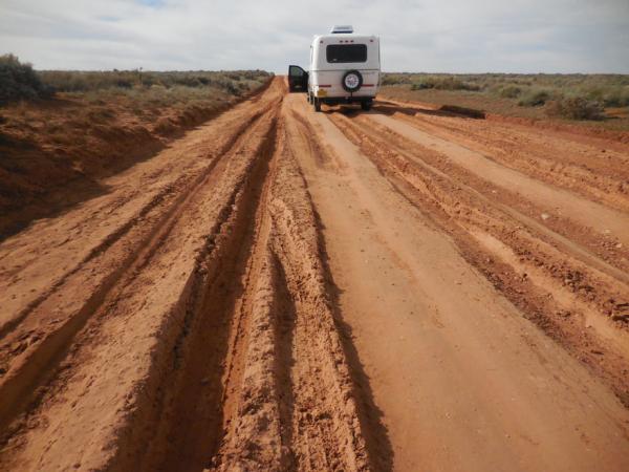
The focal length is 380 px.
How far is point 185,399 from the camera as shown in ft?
8.84

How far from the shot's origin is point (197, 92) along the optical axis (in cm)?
2366

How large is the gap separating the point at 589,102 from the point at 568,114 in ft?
3.15

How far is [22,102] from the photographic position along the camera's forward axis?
1279cm

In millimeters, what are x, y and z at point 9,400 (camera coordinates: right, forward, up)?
(-2040, 2557, -1099)

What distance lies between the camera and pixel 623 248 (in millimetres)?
4766

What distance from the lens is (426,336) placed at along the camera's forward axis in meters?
3.29

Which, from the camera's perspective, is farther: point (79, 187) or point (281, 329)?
point (79, 187)

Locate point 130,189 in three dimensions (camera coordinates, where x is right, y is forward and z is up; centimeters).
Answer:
(-320, 664, 81)

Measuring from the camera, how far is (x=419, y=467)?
228 centimetres

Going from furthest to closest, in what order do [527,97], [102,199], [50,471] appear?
[527,97] → [102,199] → [50,471]

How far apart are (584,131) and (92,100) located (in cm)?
1757

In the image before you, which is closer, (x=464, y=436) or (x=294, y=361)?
(x=464, y=436)

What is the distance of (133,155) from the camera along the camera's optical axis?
920 cm

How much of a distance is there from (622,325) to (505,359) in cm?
129

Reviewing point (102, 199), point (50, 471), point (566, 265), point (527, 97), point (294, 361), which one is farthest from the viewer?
point (527, 97)

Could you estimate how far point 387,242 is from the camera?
4.87 metres

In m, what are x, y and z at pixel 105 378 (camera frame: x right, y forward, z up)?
(-1.47, 2.69, -1.00)

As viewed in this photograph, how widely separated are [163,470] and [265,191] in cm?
502

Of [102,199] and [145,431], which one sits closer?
[145,431]

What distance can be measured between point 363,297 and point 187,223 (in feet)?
9.02

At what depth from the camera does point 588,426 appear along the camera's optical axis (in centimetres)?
249

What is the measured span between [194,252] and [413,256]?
8.43 feet
